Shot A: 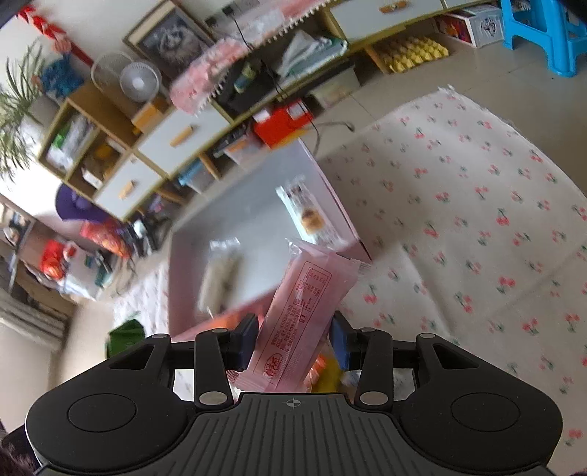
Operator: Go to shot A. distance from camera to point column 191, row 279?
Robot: 38.4 centimeters
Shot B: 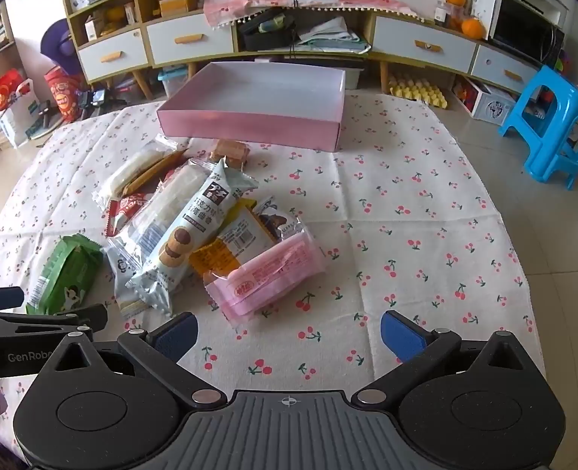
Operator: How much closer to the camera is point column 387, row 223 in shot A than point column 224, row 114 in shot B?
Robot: 5.8 centimeters
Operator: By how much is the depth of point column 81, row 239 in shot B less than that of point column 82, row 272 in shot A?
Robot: 119.3 centimeters
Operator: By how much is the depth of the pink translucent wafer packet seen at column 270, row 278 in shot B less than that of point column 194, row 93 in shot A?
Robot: 61.2 centimeters
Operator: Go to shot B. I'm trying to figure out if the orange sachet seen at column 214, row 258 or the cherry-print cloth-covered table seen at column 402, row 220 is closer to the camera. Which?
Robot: The orange sachet
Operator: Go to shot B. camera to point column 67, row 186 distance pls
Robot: 32.7 centimeters
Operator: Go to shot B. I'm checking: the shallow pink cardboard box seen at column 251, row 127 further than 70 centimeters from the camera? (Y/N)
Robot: N
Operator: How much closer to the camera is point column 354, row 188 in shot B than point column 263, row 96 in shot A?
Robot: 58.1 centimeters
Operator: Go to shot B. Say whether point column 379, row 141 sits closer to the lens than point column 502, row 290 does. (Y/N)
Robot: N
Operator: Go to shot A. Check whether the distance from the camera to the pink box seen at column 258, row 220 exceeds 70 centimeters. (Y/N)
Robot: N
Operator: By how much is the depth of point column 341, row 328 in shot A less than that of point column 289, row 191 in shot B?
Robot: 20.4 centimeters
